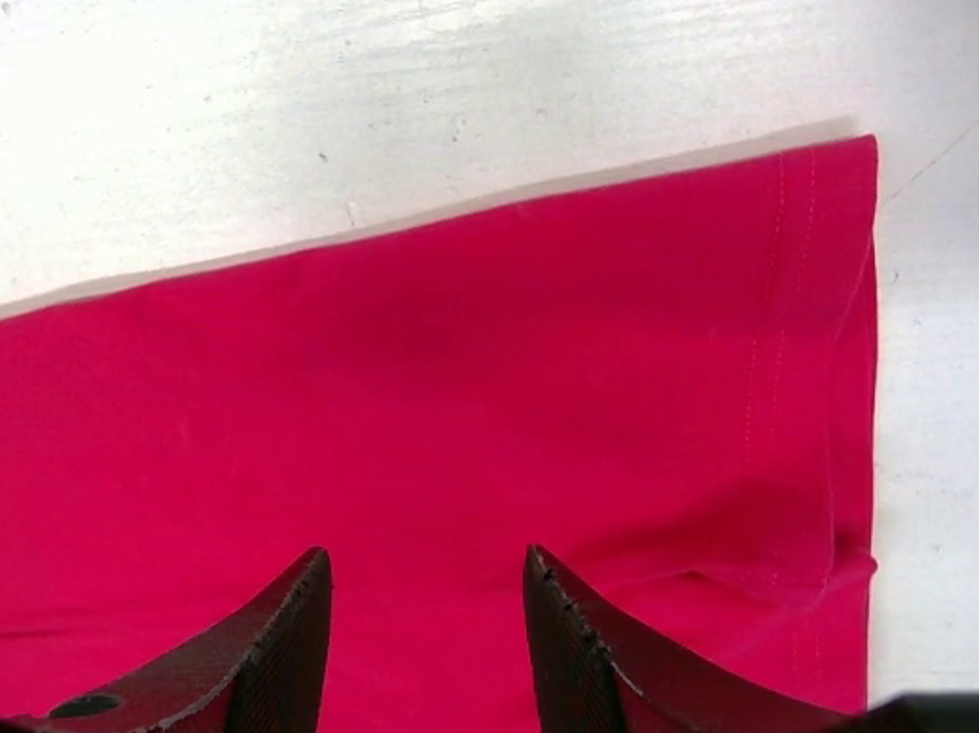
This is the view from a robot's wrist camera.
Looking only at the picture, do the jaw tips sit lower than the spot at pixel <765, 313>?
yes

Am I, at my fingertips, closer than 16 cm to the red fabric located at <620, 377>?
yes

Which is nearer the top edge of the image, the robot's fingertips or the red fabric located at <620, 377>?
the red fabric located at <620, 377>

